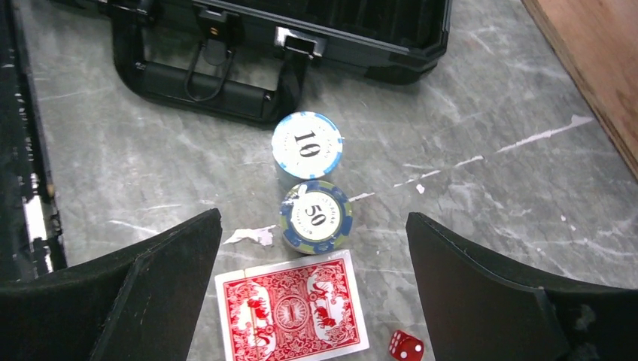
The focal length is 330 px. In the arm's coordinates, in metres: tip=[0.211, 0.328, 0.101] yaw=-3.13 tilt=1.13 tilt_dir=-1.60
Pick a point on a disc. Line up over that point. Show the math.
Disc: at (315, 210)
Spot straight below the gripper: (309, 226)
Error right in the picture ~ 0.003 m
Error up in the picture ~ 0.008 m
Picture right, in the arm's axes = (cos(yaw), sin(yaw)) = (cos(-3.13), sin(-3.13)) = (-1.000, -0.012)
Picture up, in the arm's axes = (-sin(yaw), cos(yaw)) = (0.012, -1.000)
Move = error right * picture right + error up * picture up = 0.003 * (-1.000, -0.012) + 0.008 * (0.012, -1.000) = (-0.003, -0.008) m
Goal = tip + move = (0.211, 0.328) + (-0.003, -0.008) = (0.208, 0.320) m
Distance to move = sqrt((-0.003)**2 + (-0.008)**2) = 0.009 m
Lined up to begin with (within 0.02 m)? 0.009 < 0.02, so yes
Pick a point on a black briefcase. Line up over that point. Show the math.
Black briefcase: at (375, 37)
Spot straight below the gripper: (309, 226)
Error right in the picture ~ 0.046 m
Error up in the picture ~ 0.133 m
Picture right, in the arm's axes = (cos(yaw), sin(yaw)) = (cos(-3.13), sin(-3.13)) = (-1.000, -0.012)
Picture up, in the arm's axes = (-sin(yaw), cos(yaw)) = (0.012, -1.000)
Move = error right * picture right + error up * picture up = 0.046 * (-1.000, -0.012) + 0.133 * (0.012, -1.000) = (-0.044, -0.134) m
Goal = tip + move = (0.211, 0.328) + (-0.044, -0.134) = (0.167, 0.194) m
Distance to move = sqrt((-0.044)**2 + (-0.134)**2) = 0.141 m
Lined up to begin with (within 0.02 m)? 0.141 >= 0.02, so no
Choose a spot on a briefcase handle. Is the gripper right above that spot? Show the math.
Briefcase handle: at (165, 84)
Spot straight below the gripper: (309, 226)
Error right in the picture ~ -0.104 m
Error up in the picture ~ 0.104 m
Picture right, in the arm's axes = (cos(yaw), sin(yaw)) = (cos(-3.13), sin(-3.13)) = (-1.000, -0.012)
Picture up, in the arm's axes = (-sin(yaw), cos(yaw)) = (0.012, -1.000)
Move = error right * picture right + error up * picture up = -0.104 * (-1.000, -0.012) + 0.104 * (0.012, -1.000) = (0.105, -0.103) m
Goal = tip + move = (0.211, 0.328) + (0.105, -0.103) = (0.316, 0.225) m
Distance to move = sqrt(0.105**2 + (-0.103)**2) = 0.147 m
Lined up (within 0.02 m)? 0.147 >= 0.02, so no
